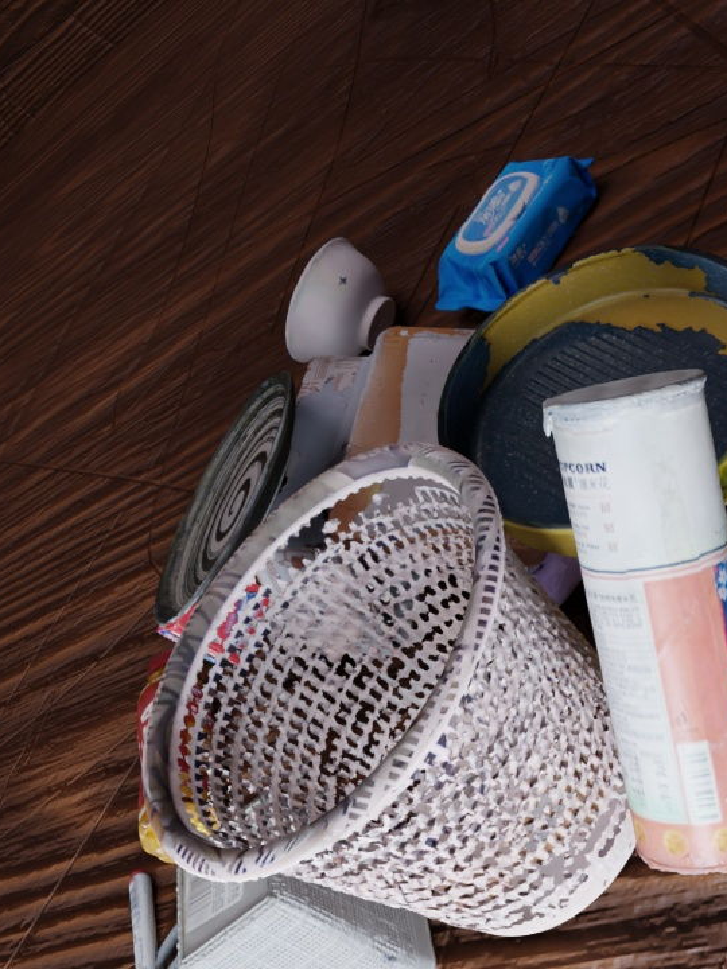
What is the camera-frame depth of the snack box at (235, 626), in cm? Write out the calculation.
Edges: (257, 579), (214, 660)
True size across the line of sight ≈ 6.8 cm
Apparent size = sqrt((257 - 214)^2 + (660 - 579)^2) = 92 px
Focal length ≈ 1240 px
Depth = focal length * true size / apparent size = 1240 * 6.8 / 92 = 91.7 cm
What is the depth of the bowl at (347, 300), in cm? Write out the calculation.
Edges: (340, 237), (340, 358)
True size across the line of sight ≈ 10.9 cm
Apparent size = 358 - 237 = 121 px
Depth = focal length * true size / apparent size = 1240 * 10.9 / 121 = 111.7 cm
